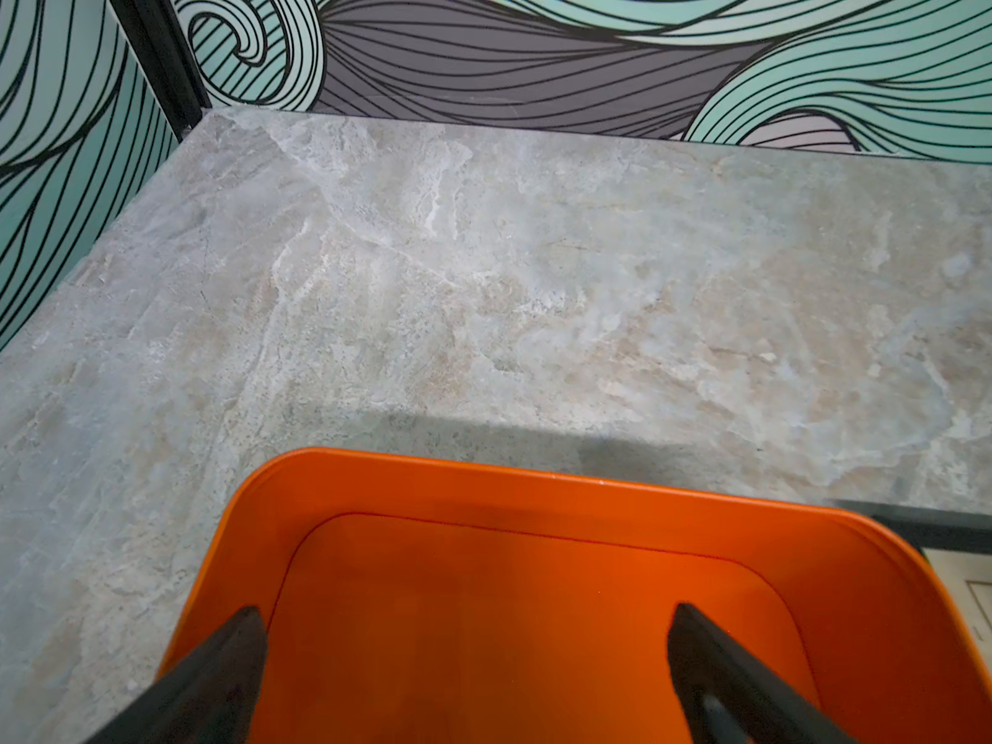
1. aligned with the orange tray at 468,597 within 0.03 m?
No
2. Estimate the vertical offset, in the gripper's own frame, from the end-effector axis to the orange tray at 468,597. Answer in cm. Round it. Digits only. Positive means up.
-4
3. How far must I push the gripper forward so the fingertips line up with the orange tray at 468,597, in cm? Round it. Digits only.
4
